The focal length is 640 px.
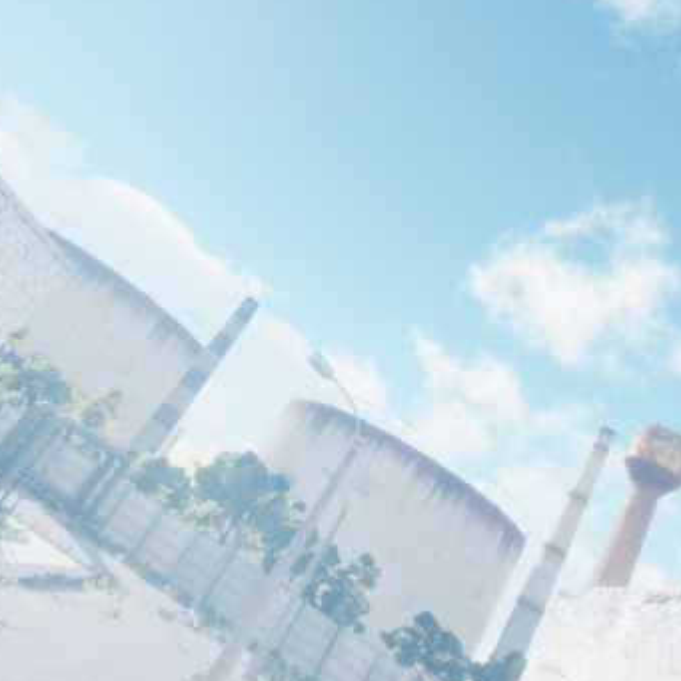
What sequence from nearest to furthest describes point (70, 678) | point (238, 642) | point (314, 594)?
point (238, 642) < point (70, 678) < point (314, 594)

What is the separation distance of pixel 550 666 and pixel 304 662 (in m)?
34.5

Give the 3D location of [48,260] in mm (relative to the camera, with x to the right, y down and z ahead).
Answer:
(-13890, -3915, 31232)

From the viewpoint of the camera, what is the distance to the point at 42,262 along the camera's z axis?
3093 centimetres

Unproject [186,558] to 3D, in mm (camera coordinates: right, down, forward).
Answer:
(-10258, 14636, 44742)

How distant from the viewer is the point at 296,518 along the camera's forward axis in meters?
49.8

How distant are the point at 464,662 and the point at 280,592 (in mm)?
13438

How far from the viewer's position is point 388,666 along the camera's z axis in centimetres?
4261

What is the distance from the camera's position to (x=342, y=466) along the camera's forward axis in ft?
54.9

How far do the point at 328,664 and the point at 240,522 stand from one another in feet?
35.5

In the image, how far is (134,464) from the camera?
161 feet

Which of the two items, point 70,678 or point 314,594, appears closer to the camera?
point 70,678

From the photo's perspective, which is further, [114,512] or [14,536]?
[114,512]

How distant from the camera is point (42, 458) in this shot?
47050 millimetres

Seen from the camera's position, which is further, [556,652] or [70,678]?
[70,678]

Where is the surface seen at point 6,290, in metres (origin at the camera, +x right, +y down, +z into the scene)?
(-15.10, -2.36, 29.82)

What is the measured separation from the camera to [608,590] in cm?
1129

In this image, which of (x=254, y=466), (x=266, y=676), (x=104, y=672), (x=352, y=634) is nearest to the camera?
(x=104, y=672)

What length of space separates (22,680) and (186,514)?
37.0 m

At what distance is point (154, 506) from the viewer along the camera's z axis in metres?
46.0

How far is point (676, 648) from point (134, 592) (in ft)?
104

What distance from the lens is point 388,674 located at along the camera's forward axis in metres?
42.4

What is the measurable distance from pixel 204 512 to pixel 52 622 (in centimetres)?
2541
